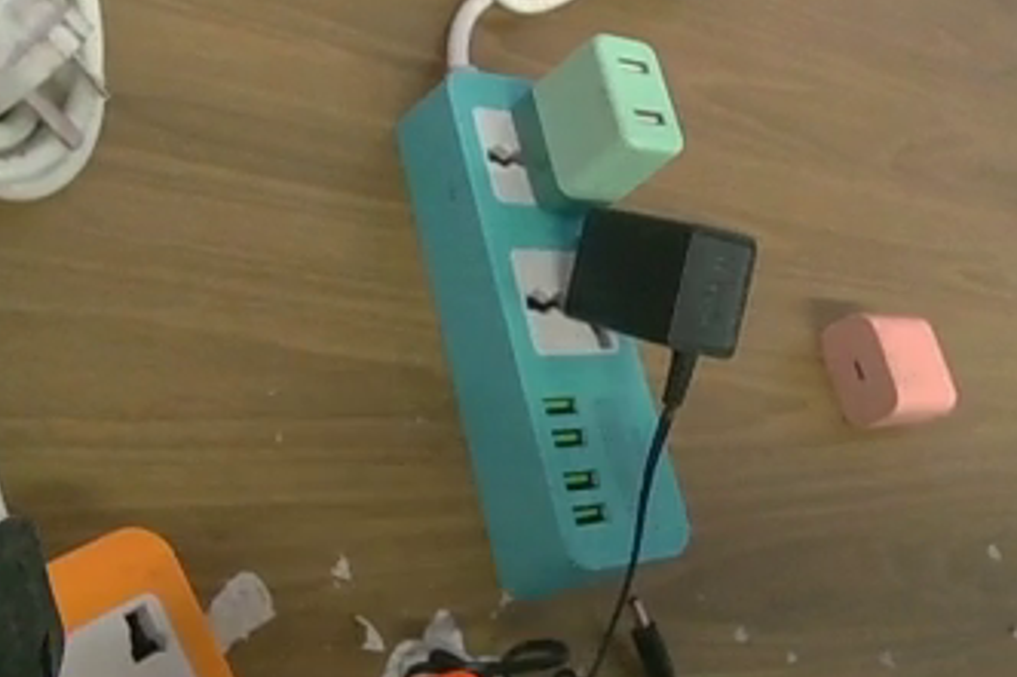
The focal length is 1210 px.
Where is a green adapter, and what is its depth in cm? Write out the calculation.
Location: (598, 117)
Endpoints: (531, 156), (665, 88)
Apparent span = √((665 - 531)² + (156 - 88)²) = 150 px
Real span ≈ 4.7 cm
Distance = focal length × real span / apparent span = 1210 × 4.7 / 150 = 37.9 cm
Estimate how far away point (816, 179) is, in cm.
54.8
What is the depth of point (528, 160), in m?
0.378
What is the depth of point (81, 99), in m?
0.306
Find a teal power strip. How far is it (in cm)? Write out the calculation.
Location: (559, 408)
Endpoints: (477, 72), (597, 576)
Apparent span = √((597 - 477)² + (576 - 72)²) = 518 px
Real span ≈ 15.7 cm
Distance = focal length × real span / apparent span = 1210 × 15.7 / 518 = 36.7 cm
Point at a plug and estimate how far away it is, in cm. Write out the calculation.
Location: (666, 283)
Endpoints: (646, 338), (674, 222)
Apparent span = √((674 - 646)² + (338 - 222)²) = 119 px
Real span ≈ 3.2 cm
Distance = focal length × real span / apparent span = 1210 × 3.2 / 119 = 32.5 cm
